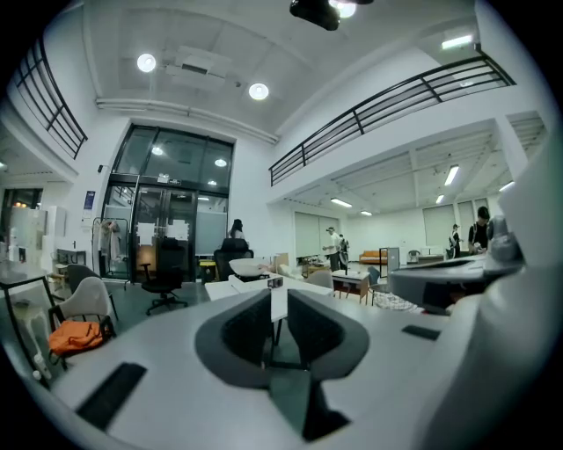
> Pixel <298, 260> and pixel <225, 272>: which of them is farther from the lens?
Pixel <298, 260> is the farther one.
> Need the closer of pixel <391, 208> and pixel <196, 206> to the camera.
Pixel <196, 206> is nearer the lens.
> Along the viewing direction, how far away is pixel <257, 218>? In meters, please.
The depth is 3.88 m.
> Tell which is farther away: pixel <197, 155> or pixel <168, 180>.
That would be pixel <197, 155>.
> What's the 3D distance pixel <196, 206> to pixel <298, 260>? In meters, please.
About 3.75 m, straight-line.
